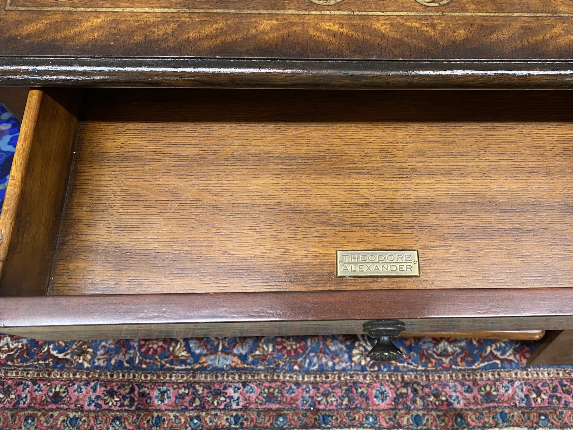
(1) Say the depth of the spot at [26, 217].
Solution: 17.1 in
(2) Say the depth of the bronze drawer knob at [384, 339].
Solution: 18.1 in
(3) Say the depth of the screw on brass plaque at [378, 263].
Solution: 18.6 in
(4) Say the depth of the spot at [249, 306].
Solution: 15.8 in
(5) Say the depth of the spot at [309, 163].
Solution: 19.9 in
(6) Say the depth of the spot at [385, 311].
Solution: 16.2 in
